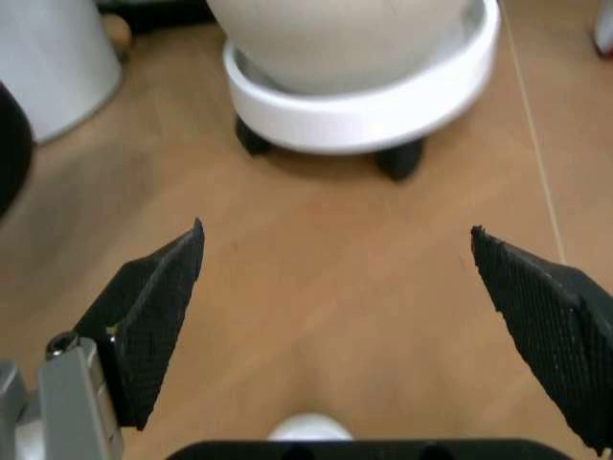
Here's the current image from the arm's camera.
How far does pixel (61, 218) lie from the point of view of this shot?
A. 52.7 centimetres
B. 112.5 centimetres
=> A. 52.7 centimetres
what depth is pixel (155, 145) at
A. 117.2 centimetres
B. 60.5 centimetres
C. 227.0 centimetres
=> B. 60.5 centimetres
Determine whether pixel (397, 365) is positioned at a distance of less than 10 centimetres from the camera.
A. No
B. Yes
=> A. No
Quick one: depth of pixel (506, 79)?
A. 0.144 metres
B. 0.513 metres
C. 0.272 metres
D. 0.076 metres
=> B. 0.513 metres
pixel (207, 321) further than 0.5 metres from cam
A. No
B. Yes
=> A. No
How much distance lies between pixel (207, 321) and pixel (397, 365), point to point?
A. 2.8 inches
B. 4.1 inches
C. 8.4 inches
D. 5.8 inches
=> C. 8.4 inches
